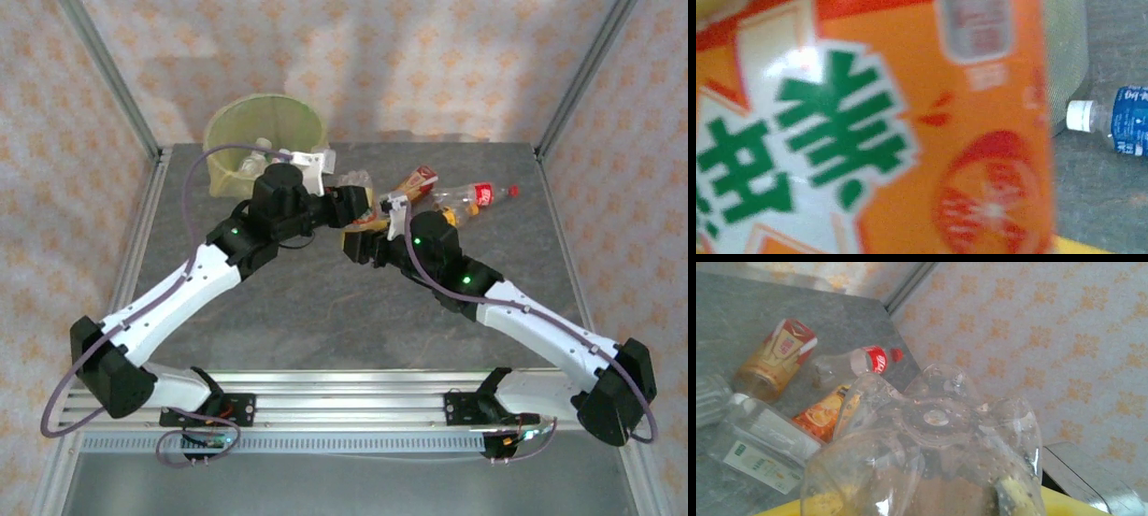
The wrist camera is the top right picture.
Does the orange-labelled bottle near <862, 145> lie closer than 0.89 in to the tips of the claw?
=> nope
